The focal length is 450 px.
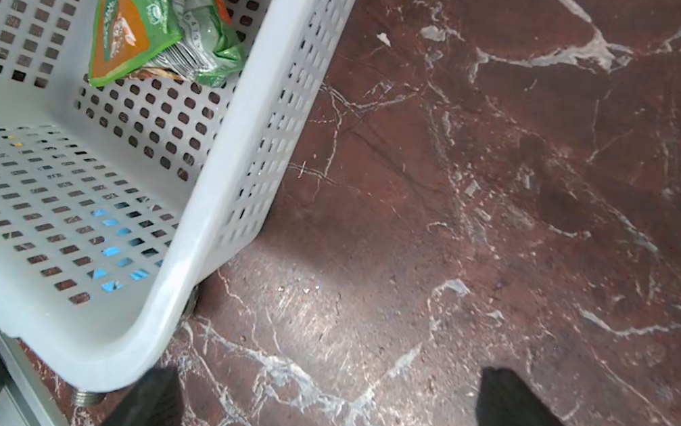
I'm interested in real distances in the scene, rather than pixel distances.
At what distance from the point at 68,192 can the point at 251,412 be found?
0.150 meters

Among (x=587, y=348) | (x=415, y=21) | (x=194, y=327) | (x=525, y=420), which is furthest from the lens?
(x=194, y=327)

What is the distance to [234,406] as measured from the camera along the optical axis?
0.267 m

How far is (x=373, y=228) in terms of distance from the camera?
0.776ft

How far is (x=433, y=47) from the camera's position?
0.732 feet

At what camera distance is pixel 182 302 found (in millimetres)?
160

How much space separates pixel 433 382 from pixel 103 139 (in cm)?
24.2

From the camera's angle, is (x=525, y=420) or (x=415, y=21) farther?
(x=415, y=21)

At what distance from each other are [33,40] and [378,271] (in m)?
0.268

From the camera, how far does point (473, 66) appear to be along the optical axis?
0.216 metres

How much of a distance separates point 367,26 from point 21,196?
20.0cm

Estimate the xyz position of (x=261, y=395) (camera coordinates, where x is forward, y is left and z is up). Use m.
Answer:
(0.261, 0.043, -0.088)

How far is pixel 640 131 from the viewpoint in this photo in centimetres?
19.2

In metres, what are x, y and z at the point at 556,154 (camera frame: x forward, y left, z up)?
(0.204, -0.096, 0.025)

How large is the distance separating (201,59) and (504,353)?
7.45 inches

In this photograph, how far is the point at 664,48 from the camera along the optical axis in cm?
18.7

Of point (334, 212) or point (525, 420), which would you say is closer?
point (525, 420)

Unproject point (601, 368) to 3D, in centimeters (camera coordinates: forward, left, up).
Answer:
(20.1, -10.5, -5.6)

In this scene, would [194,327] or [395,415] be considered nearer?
[395,415]

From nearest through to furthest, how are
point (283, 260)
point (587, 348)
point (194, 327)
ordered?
point (587, 348), point (283, 260), point (194, 327)

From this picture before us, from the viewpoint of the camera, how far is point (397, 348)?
232 millimetres

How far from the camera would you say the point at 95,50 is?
0.858ft

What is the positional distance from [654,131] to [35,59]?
0.360 meters
